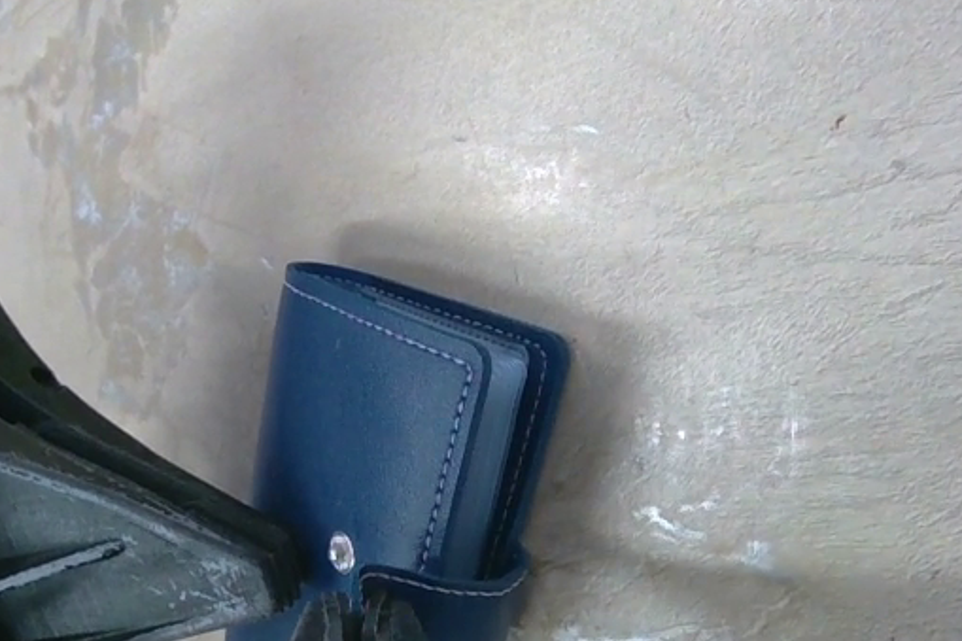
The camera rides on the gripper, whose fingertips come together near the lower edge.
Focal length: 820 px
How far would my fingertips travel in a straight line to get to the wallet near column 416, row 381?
47 millimeters.
